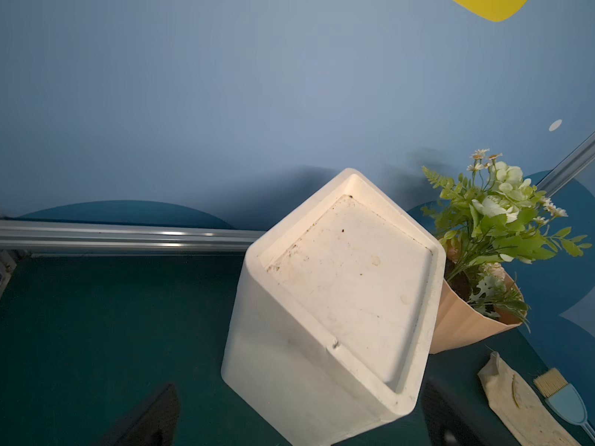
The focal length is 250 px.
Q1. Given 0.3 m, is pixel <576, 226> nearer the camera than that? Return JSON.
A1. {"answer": false}

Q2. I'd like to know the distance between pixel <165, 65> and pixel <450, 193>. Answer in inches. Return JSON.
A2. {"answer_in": 18.4}

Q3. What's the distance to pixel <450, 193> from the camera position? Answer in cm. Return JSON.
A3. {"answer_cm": 43.4}

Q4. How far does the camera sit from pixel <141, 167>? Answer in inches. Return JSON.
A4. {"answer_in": 16.0}

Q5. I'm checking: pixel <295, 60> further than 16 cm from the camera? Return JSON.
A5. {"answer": true}

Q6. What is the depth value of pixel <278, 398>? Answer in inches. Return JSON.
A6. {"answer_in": 11.5}

